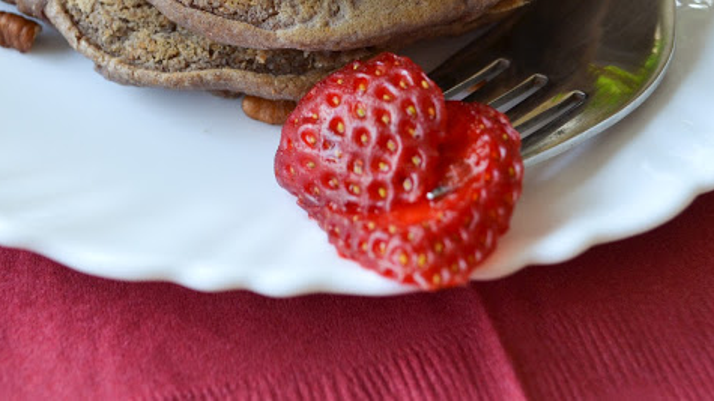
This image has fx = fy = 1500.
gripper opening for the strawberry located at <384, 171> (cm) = 3.6
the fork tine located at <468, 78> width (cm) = 0.4
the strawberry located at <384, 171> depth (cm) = 21.9
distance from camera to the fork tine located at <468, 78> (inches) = 9.9
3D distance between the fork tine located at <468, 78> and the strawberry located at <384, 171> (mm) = 39
